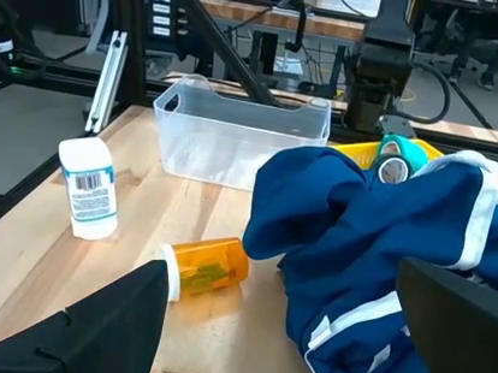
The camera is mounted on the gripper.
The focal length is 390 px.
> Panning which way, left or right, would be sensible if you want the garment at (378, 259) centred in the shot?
right
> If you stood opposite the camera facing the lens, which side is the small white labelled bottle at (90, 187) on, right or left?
right
